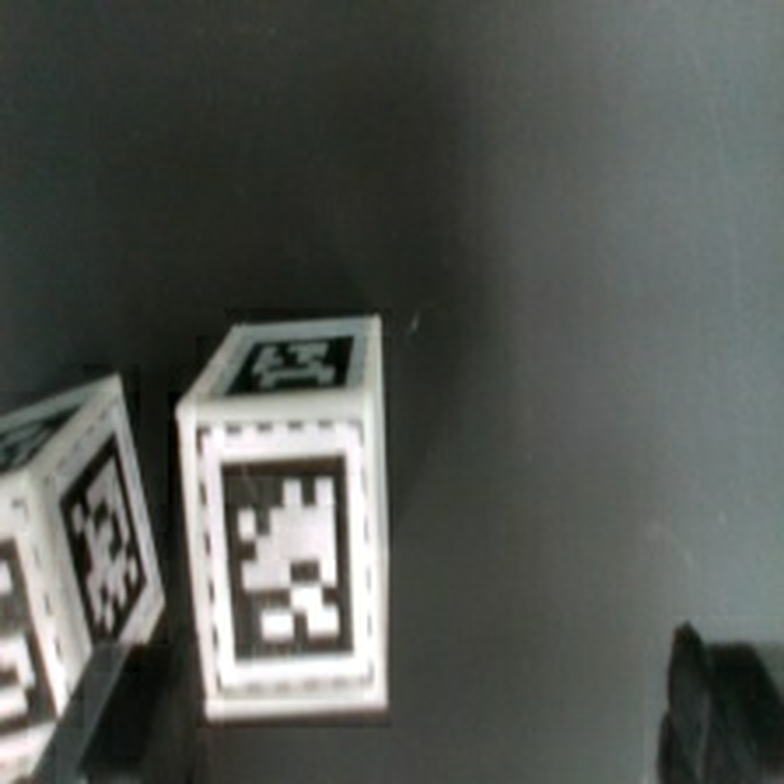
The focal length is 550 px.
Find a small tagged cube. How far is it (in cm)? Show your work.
Position in the image: (281, 435)
Opposite edges: (190, 522), (382, 515)
Apparent size = √((382 − 190)² + (522 − 515)²) = 192 px
Real size ≈ 3.0 cm
Distance from the camera = focal length × real size ÷ apparent size = 550 × 3.0 ÷ 192 = 8.6 cm
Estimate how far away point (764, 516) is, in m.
0.121
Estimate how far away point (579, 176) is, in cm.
10.9
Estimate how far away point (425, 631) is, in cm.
12.4
